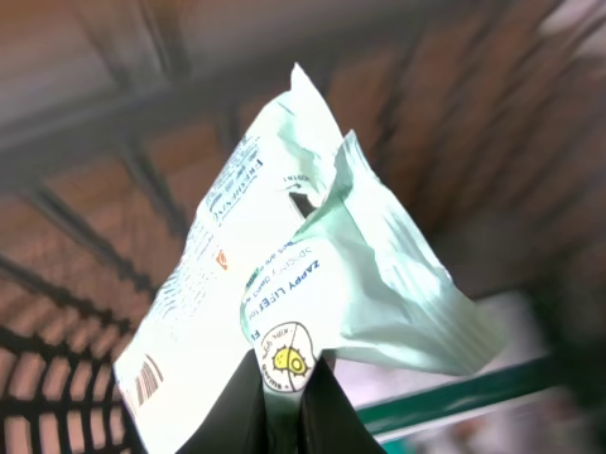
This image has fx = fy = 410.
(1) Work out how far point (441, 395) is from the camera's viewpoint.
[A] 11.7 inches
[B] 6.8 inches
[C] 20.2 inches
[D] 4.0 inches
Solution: A
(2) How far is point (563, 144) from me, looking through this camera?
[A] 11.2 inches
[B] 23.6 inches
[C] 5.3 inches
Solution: A
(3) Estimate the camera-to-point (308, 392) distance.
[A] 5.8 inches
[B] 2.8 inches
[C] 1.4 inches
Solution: B
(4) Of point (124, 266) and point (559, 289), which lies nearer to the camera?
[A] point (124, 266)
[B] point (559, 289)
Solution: A
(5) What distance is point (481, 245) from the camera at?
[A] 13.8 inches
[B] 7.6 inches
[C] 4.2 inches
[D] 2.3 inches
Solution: A
